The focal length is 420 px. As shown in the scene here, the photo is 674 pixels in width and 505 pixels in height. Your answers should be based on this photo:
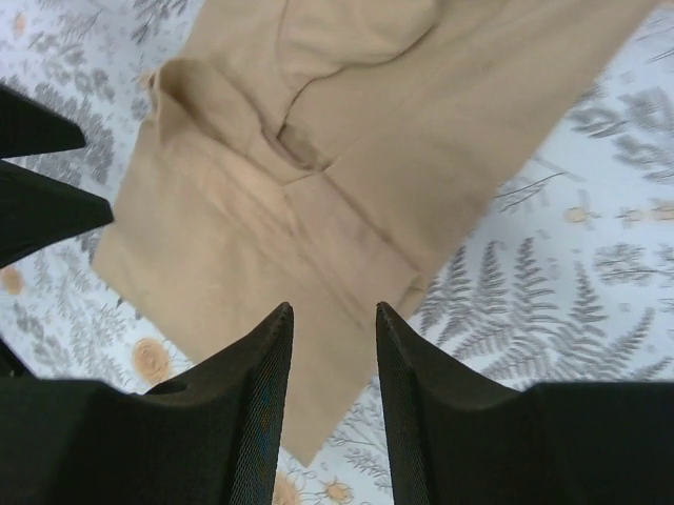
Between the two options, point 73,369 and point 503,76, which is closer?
point 503,76

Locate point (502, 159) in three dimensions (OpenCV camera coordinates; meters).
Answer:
(0.095, -0.056, 0.236)

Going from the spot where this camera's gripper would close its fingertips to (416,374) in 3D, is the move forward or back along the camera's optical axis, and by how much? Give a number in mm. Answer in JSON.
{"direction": "back", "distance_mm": 67}

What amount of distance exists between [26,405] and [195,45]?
0.318 meters

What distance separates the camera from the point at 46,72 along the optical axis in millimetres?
346

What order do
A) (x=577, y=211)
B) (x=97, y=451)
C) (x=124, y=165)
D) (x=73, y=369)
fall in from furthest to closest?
(x=73, y=369) > (x=124, y=165) > (x=577, y=211) > (x=97, y=451)

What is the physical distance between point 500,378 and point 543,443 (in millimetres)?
240

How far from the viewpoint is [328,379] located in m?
0.261

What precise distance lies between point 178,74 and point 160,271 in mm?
142

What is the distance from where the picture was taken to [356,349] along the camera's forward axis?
10.00 inches

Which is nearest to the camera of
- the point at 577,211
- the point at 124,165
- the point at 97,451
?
the point at 97,451

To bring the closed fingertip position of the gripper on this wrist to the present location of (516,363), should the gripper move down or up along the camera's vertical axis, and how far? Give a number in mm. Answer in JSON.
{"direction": "down", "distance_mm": 45}

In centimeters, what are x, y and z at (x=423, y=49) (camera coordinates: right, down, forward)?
(5.1, -12.2, 24.2)

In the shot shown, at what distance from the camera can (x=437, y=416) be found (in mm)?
55

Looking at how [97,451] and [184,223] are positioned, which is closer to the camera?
[97,451]

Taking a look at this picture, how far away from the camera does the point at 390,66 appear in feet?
0.820

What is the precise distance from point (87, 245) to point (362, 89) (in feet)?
0.877

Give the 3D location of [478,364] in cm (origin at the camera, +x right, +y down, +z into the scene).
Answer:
(8.7, 6.6, 25.4)

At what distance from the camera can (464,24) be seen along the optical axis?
0.767ft

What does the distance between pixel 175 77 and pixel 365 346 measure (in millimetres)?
205

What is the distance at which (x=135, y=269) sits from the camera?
327 millimetres

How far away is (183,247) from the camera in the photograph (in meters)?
0.298

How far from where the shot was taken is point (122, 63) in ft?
1.044

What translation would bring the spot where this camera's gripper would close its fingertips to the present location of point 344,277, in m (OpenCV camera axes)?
(0.006, -0.007, 0.098)

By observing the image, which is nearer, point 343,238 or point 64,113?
point 343,238

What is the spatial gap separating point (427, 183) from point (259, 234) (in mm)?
105

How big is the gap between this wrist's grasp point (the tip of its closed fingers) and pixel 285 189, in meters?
0.114
